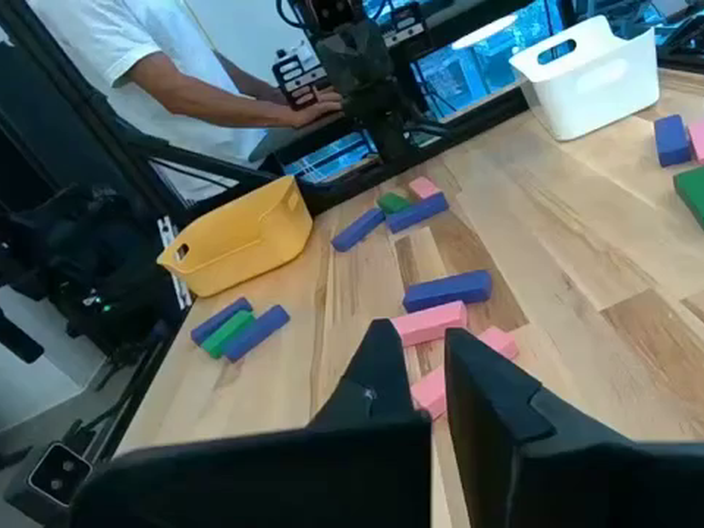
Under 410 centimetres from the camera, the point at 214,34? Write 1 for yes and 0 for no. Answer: 1
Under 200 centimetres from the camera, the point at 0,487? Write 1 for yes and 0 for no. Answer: 0
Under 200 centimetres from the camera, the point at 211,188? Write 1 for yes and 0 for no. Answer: 1
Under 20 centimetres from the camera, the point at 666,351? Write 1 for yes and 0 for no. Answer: 0
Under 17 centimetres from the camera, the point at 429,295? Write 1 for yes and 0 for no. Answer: 0
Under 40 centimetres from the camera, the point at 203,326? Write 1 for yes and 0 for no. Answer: 0
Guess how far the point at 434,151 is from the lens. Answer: The point at 434,151 sits about 73.1 centimetres away.
